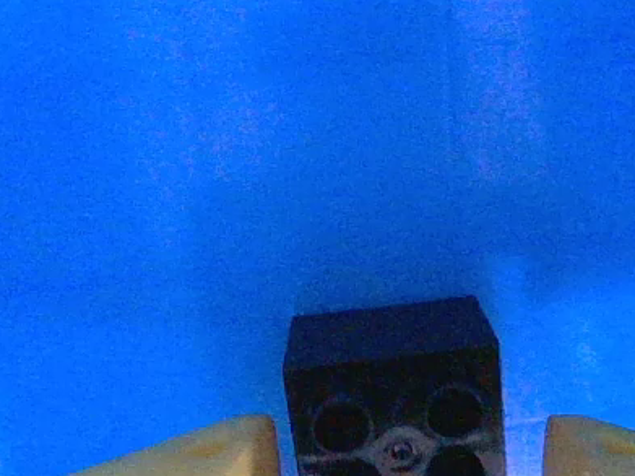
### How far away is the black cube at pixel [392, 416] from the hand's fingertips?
0.5 centimeters

